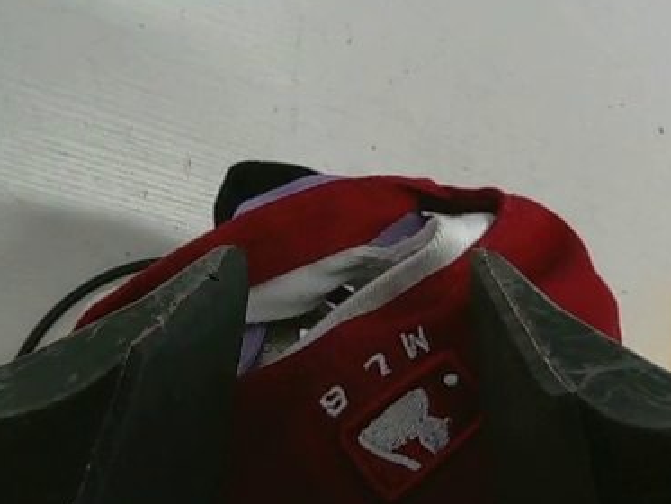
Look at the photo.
### How far left or right of the fingertips is the dark red hat at pixel (402,468) (cm)?
I'd say 1.0 cm to the right.

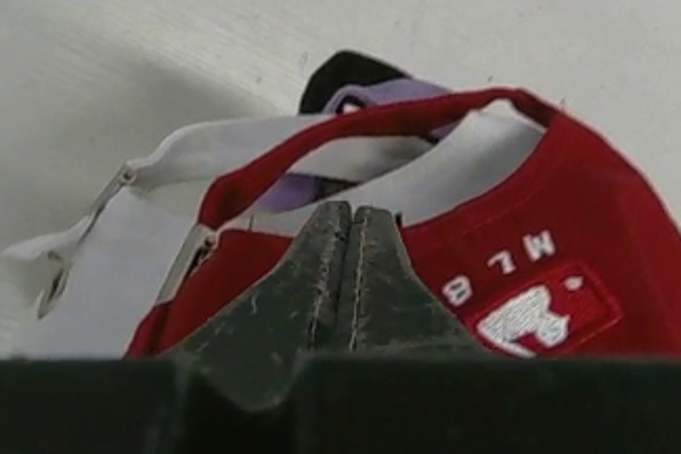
### How far left or right of the fingertips is the white strap at pixel (120,220) (cm)?
I'd say 6.9 cm to the left.

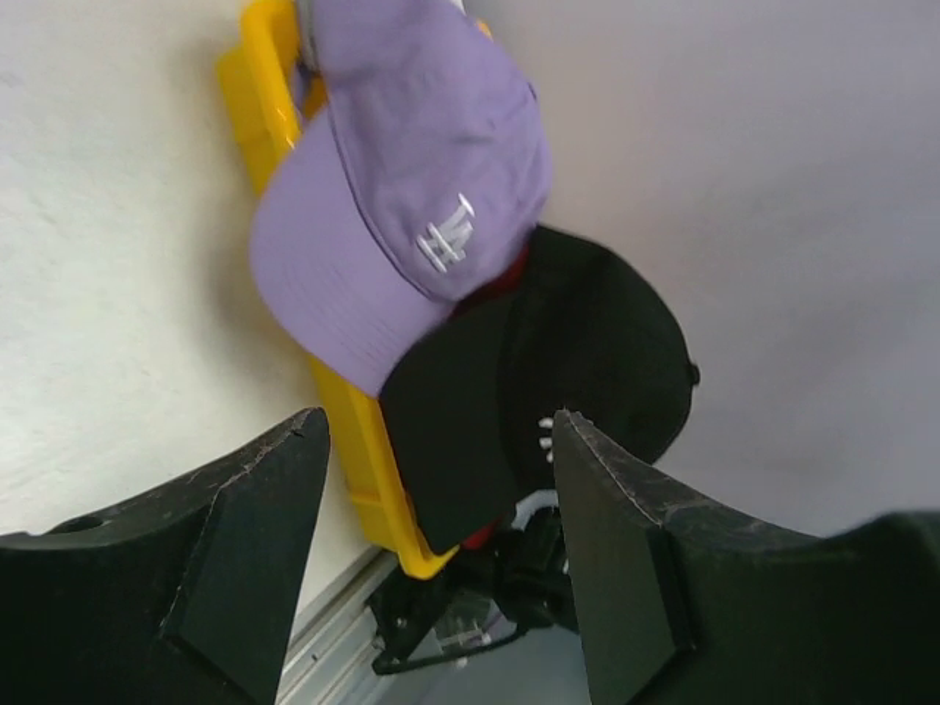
### How far left or right of the fingertips is the black hat at pixel (572,369) (cm)?
I'd say 7.6 cm to the right.

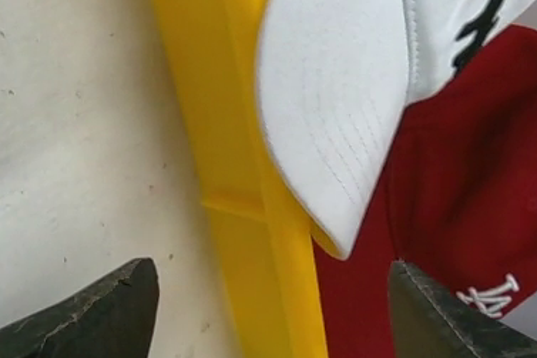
### How far left or right of the fingertips is the white brim at pixel (331,106) (cm)?
I'd say 1.8 cm to the right.

